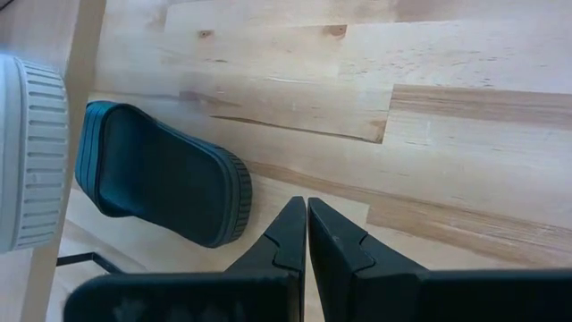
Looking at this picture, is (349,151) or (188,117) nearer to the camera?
(349,151)

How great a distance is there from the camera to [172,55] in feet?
1.057

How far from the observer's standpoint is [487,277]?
36 millimetres

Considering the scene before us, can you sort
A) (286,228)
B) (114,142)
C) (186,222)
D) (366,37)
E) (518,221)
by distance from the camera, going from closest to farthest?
(286,228)
(518,221)
(366,37)
(186,222)
(114,142)

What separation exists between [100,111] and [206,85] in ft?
0.341

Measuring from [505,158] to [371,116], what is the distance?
8.5cm

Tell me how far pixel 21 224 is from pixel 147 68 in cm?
28.2

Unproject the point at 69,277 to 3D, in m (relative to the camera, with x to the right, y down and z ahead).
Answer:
(-0.295, 0.160, 0.395)

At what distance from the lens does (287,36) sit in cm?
25.2

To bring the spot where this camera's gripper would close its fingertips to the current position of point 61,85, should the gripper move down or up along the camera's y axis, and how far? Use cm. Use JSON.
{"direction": "up", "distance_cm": 4.8}

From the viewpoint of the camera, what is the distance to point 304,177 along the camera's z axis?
0.770ft

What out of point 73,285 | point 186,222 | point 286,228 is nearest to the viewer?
point 286,228

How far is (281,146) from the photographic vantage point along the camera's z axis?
24.8cm

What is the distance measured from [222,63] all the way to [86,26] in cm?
15.0

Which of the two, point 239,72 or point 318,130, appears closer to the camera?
point 318,130

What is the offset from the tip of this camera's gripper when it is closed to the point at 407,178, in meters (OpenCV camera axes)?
(0.072, -0.007, 0.089)

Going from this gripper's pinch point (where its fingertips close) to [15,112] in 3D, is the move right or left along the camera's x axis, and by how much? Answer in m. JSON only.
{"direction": "left", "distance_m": 0.101}

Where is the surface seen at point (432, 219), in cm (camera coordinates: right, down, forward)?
(9.5, 3.8, 18.9)

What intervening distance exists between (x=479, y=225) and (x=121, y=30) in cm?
43.5

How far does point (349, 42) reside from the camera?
224mm

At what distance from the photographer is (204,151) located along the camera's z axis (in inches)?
9.59

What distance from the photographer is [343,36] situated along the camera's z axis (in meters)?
0.227

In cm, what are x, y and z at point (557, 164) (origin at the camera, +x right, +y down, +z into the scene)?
(15.1, 0.2, 16.1)

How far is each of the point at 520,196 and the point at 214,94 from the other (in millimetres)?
253

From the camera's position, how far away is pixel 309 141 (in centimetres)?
23.5

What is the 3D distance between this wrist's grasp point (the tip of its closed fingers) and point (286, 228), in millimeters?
32

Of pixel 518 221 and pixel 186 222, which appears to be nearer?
pixel 518 221
